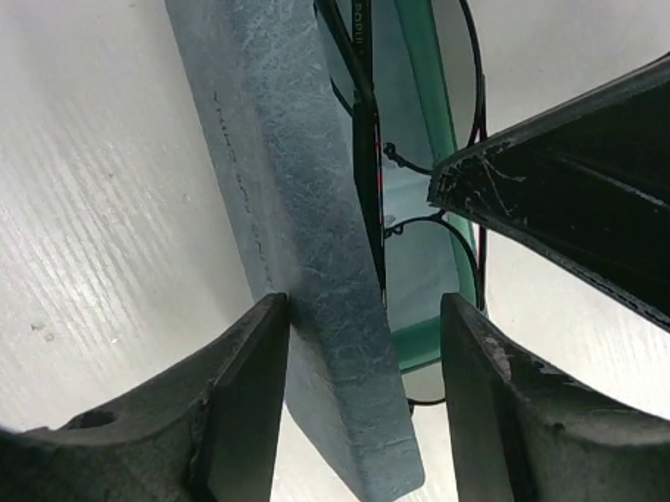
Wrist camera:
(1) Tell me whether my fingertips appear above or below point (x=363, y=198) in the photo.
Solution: below
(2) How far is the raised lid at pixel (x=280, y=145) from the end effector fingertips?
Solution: 50 millimeters
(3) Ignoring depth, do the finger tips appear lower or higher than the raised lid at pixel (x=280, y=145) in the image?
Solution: lower
